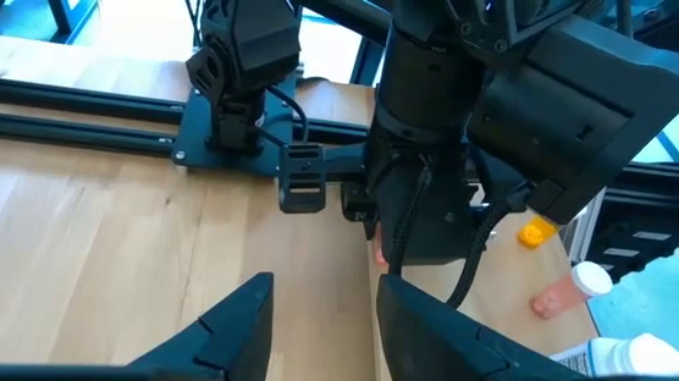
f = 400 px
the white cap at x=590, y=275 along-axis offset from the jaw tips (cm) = 17.2
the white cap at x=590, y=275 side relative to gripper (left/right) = right
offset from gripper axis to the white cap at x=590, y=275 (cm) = 21.7 to the right / 8.5 down
